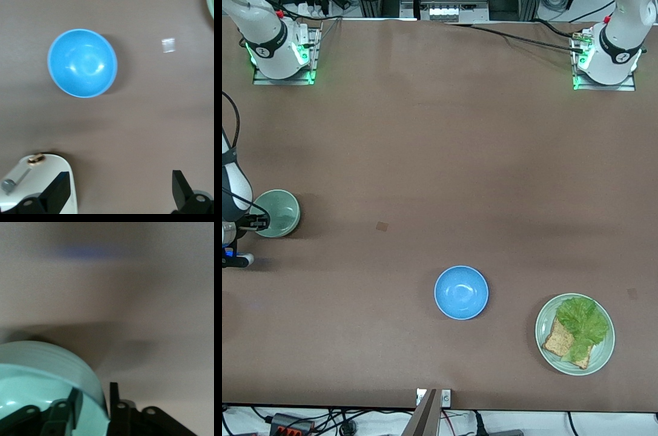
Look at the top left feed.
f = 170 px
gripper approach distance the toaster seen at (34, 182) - 16.8 centimeters
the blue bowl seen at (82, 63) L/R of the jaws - Left
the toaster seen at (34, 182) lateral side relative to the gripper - Left
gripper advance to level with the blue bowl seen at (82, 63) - 23.3 centimeters
